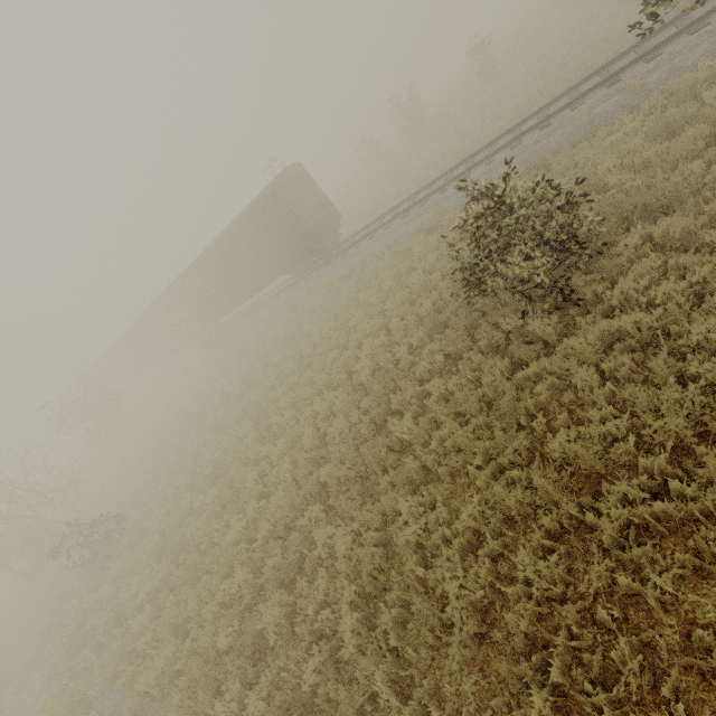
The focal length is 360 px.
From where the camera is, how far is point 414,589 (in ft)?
16.9

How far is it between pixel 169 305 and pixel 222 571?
23.0 meters

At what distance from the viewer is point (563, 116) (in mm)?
12406

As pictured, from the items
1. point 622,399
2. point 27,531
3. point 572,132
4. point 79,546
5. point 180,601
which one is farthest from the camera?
point 27,531

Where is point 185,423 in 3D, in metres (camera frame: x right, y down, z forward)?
(-9.00, 3.41, 18.64)

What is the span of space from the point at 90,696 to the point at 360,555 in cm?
873

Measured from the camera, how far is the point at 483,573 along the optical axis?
4734 mm

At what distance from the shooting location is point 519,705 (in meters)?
3.95

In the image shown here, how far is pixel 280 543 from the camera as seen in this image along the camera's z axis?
24.6 feet

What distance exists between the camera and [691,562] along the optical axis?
377 centimetres

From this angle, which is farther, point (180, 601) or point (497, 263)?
point (180, 601)

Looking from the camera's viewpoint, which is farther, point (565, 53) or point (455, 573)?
point (565, 53)

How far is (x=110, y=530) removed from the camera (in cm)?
1446

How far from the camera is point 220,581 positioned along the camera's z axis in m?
8.38

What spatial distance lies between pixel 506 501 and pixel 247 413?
1042 centimetres

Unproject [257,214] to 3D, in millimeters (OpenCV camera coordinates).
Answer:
(-5157, -7404, 18438)

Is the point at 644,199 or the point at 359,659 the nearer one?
the point at 359,659

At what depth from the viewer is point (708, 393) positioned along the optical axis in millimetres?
4707

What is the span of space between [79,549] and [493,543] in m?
15.1

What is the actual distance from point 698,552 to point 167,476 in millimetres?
16679

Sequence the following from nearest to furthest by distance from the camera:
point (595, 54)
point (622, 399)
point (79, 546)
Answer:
point (622, 399) → point (79, 546) → point (595, 54)

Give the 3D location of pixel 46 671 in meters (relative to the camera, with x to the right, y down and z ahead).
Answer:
(-9.21, 9.27, 10.58)
